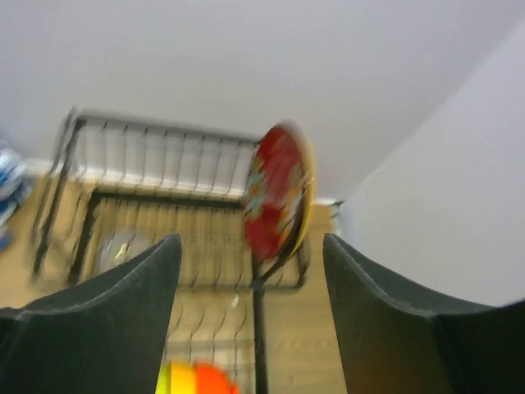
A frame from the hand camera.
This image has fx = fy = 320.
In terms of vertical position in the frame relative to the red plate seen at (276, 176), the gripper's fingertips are further down.
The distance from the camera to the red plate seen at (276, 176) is 38 centimeters.
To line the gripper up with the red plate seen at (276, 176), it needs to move 2 centimeters right.
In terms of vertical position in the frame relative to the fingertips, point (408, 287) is further down.
